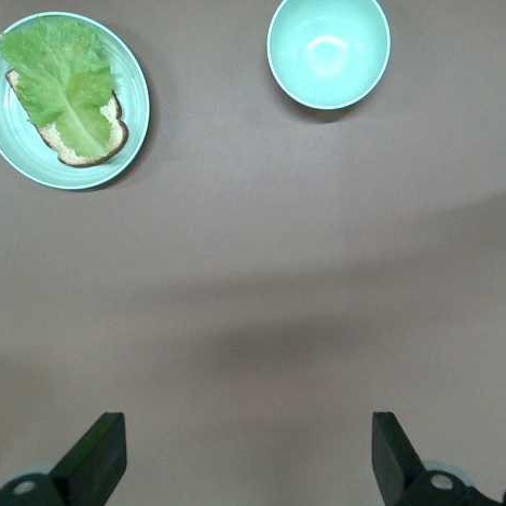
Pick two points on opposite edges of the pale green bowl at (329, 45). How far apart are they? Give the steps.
Actual size: about 13.4 cm
Edge pixels: (268, 54), (388, 54)
Apparent size = 388 - 268 = 120 px
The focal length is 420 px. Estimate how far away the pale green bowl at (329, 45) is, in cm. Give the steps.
Distance = focal length * actual size / apparent size = 420 * 13.4 / 120 = 46.9 cm
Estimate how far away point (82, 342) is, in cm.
56.6
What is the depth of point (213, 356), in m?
0.572
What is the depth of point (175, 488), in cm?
60.7
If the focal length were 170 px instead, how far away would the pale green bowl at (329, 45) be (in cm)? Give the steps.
Distance = focal length * actual size / apparent size = 170 * 13.4 / 120 = 19.0 cm
